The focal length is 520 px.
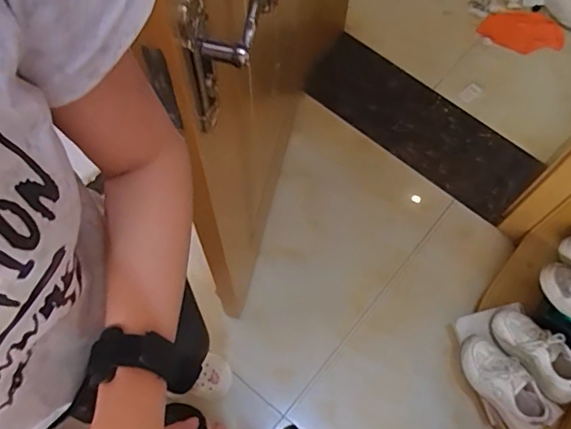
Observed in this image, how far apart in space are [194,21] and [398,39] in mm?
1316

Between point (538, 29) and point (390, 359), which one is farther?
point (538, 29)

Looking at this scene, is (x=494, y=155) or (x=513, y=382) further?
(x=494, y=155)

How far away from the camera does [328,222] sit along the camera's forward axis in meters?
1.440

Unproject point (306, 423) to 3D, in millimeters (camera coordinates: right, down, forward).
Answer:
(50, 503, 1223)

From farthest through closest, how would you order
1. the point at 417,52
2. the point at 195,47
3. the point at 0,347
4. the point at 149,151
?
the point at 417,52 > the point at 195,47 > the point at 149,151 > the point at 0,347

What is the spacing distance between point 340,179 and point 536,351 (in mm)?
664

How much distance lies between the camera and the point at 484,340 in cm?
115.0

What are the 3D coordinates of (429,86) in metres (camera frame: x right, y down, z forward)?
(0.450, -0.398, 1.610)

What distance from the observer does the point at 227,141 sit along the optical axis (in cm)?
81.7

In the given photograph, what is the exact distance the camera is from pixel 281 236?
145.4 centimetres

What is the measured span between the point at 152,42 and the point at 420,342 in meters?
1.111

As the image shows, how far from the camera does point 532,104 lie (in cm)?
151.1

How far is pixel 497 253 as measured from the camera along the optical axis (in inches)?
54.77

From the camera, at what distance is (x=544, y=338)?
1.104 m

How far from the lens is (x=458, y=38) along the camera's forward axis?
1.633 m

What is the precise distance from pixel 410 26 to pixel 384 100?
28.4 centimetres

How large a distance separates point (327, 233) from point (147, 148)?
3.582 feet

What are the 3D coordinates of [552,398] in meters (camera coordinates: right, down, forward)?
(0.591, 0.408, 1.105)

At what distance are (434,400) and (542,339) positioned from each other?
1.034 ft

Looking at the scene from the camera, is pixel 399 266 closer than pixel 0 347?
No

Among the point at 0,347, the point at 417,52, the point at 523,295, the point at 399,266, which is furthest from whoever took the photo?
the point at 417,52

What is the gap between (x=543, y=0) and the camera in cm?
163.8
